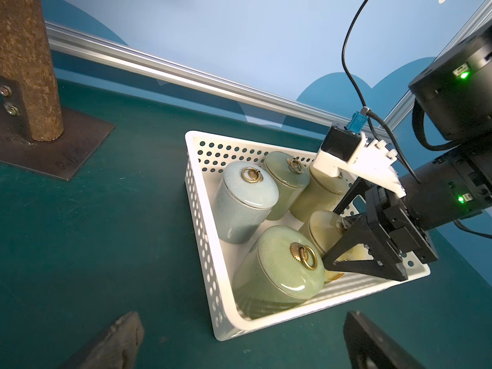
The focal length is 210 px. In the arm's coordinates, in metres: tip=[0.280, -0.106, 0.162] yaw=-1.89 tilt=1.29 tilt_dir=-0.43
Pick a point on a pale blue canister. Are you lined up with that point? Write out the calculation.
Pale blue canister: pixel (246, 200)
Going straight down, the gripper lands: below the image
Error right in the image ≈ 0.030 m
Error up in the image ≈ 0.141 m
Image right, in the arm's axes = (cos(yaw), sin(yaw)) = (cos(-1.89), sin(-1.89)) = (-0.314, -0.949)
Image up, in the arm's axes = (-sin(yaw), cos(yaw)) = (0.949, -0.314)
Move = error right × image right + error up × image up = 0.030 × (-0.314, -0.949) + 0.141 × (0.949, -0.314) = (0.124, -0.073) m
New position = tip + move = (0.280, -0.106) + (0.124, -0.073) = (0.404, -0.179) m
Distance to move = √(0.124² + (-0.073)²) = 0.144 m
Lined up (within 0.02 m)? 0.144 ≥ 0.02, so no
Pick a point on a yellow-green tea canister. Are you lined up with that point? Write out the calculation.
Yellow-green tea canister: pixel (321, 226)
Going straight down, the gripper lands: below the image
Error right in the image ≈ 0.126 m
Error up in the image ≈ 0.127 m
Image right, in the arm's axes = (cos(yaw), sin(yaw)) = (cos(-1.89), sin(-1.89)) = (-0.314, -0.949)
Image up, in the arm's axes = (-sin(yaw), cos(yaw)) = (0.949, -0.314)
Move = error right × image right + error up × image up = 0.126 × (-0.314, -0.949) + 0.127 × (0.949, -0.314) = (0.081, -0.159) m
New position = tip + move = (0.280, -0.106) + (0.081, -0.159) = (0.361, -0.265) m
Distance to move = √(0.081² + (-0.159)²) = 0.178 m
Lined up (within 0.02 m)? 0.178 ≥ 0.02, so no
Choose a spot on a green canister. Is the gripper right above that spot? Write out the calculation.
Green canister: pixel (285, 272)
Going straight down, the gripper lands: below the image
Error right in the image ≈ 0.067 m
Error up in the image ≈ 0.062 m
Image right, in the arm's axes = (cos(yaw), sin(yaw)) = (cos(-1.89), sin(-1.89)) = (-0.314, -0.949)
Image up, in the arm's axes = (-sin(yaw), cos(yaw)) = (0.949, -0.314)
Move = error right × image right + error up × image up = 0.067 × (-0.314, -0.949) + 0.062 × (0.949, -0.314) = (0.038, -0.083) m
New position = tip + move = (0.280, -0.106) + (0.038, -0.083) = (0.318, -0.189) m
Distance to move = √(0.038² + (-0.083)²) = 0.091 m
Lined up (within 0.02 m)? 0.091 ≥ 0.02, so no
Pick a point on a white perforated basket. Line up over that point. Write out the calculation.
White perforated basket: pixel (203, 220)
Going straight down, the gripper lands: below the image
Error right in the image ≈ -0.015 m
Error up in the image ≈ 0.102 m
Image right, in the arm's axes = (cos(yaw), sin(yaw)) = (cos(-1.89), sin(-1.89)) = (-0.314, -0.949)
Image up, in the arm's axes = (-sin(yaw), cos(yaw)) = (0.949, -0.314)
Move = error right × image right + error up × image up = -0.015 × (-0.314, -0.949) + 0.102 × (0.949, -0.314) = (0.102, -0.018) m
New position = tip + move = (0.280, -0.106) + (0.102, -0.018) = (0.382, -0.124) m
Distance to move = √(0.102² + (-0.018)²) = 0.104 m
Lined up before moving (within 0.02 m)? 0.104 ≥ 0.02, so no
